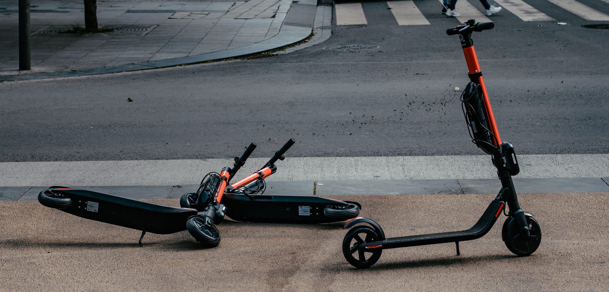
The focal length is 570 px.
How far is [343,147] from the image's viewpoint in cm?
673

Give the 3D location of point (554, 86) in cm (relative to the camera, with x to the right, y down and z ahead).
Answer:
(398, -95, 912)

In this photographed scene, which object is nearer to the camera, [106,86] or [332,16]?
[106,86]

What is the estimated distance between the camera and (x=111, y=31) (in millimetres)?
15383

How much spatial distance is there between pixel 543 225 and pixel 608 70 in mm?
6795

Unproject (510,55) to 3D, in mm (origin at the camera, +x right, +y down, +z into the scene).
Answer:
(4120, -1804, 11469)

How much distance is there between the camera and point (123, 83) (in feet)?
33.7

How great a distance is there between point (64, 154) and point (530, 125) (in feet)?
18.8

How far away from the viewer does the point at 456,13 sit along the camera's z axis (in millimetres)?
16703

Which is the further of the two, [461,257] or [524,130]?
[524,130]

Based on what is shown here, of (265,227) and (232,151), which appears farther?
(232,151)

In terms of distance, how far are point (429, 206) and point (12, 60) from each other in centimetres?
1065

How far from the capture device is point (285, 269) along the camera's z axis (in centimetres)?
380

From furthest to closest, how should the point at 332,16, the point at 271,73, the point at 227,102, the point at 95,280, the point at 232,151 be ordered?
1. the point at 332,16
2. the point at 271,73
3. the point at 227,102
4. the point at 232,151
5. the point at 95,280

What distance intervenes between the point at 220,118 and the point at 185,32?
7.86 meters

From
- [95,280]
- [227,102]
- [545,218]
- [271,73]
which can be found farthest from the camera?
[271,73]

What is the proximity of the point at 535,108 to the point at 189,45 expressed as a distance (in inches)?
327

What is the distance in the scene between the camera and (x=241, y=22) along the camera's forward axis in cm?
1656

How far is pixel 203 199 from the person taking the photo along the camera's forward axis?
4.35 m

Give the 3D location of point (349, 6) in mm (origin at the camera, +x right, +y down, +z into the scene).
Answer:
(1554, -4817, 19797)

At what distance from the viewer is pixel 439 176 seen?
18.7ft

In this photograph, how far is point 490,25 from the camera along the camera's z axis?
3.57 m

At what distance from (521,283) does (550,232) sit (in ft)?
2.97
